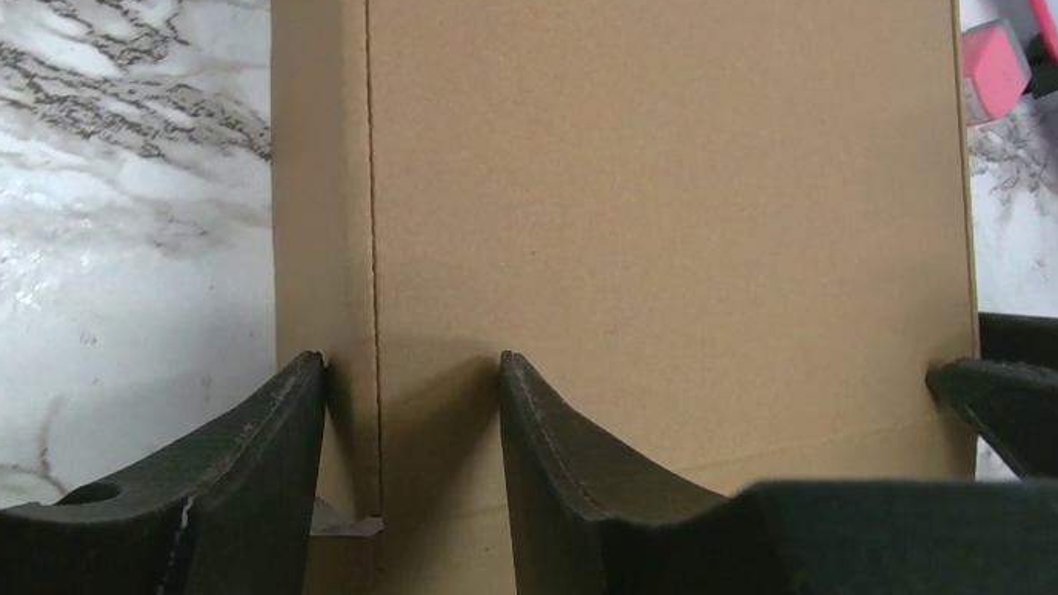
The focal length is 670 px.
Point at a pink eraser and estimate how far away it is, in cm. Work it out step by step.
Pixel: (995, 66)
Opposite edges: (994, 20), (997, 117)
Span in the image = √((997 − 994)² + (117 − 20)²) = 97 px
Real span ≈ 5.5 cm
Distance from the camera = focal length × real span / span in the image = 670 × 5.5 / 97 = 38.0 cm
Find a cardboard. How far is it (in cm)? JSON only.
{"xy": [620, 152], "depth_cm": 17.3}
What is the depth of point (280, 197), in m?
0.183
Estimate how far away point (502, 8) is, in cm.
15.9
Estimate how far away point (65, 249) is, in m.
0.165
